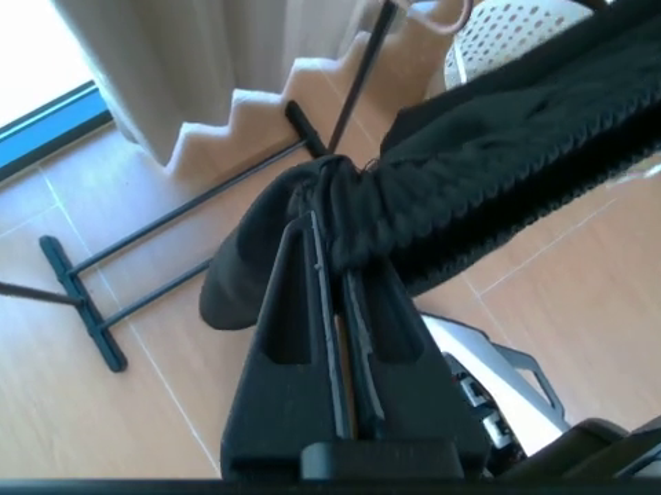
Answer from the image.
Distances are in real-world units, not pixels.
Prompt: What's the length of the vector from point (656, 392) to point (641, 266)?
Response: 0.362 meters

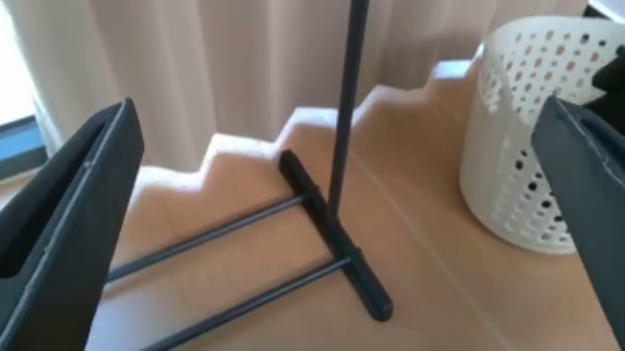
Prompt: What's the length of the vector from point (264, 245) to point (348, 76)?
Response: 0.448 meters

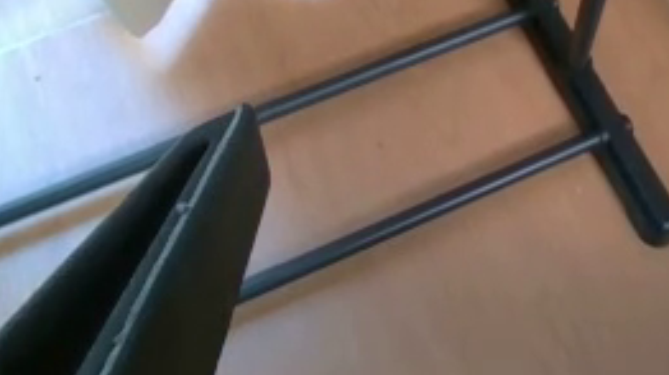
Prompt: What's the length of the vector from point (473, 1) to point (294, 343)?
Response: 0.425 meters

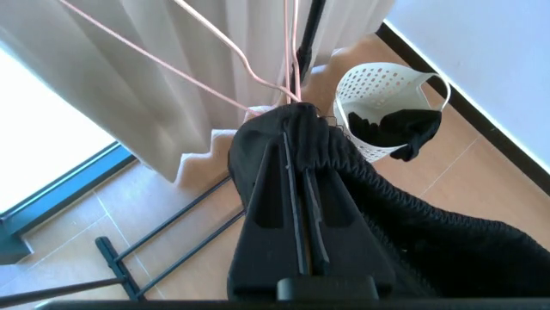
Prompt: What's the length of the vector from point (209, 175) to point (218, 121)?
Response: 0.254 meters

